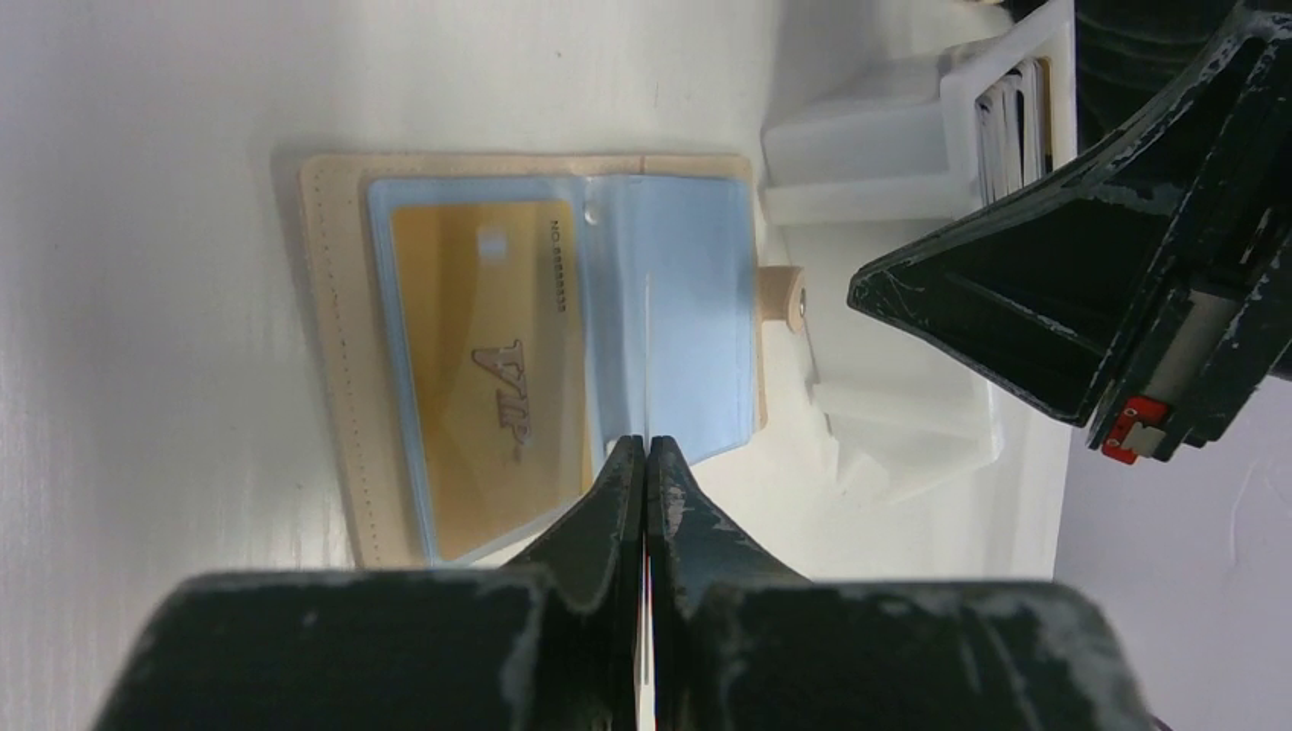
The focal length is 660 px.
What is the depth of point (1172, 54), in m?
0.377
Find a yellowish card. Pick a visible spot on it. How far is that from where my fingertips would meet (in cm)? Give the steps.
Where the fingertips would meet: at (647, 450), depth: about 14.9 cm
Yellowish card: at (486, 270), depth: about 16.6 cm
Ahead = object depth - fingertip depth = 16.6 - 14.9 = 1.7 cm
Right of the fingertips: about -4.1 cm
Down from the fingertips: about -4.3 cm
Straight-line distance = sqrt(ahead^2 + right^2 + down^2) = sqrt(1.7^2 + (-4.1)^2 + (-4.3)^2) = 6.2 cm
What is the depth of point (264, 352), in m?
0.138
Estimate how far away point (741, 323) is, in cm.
23.3
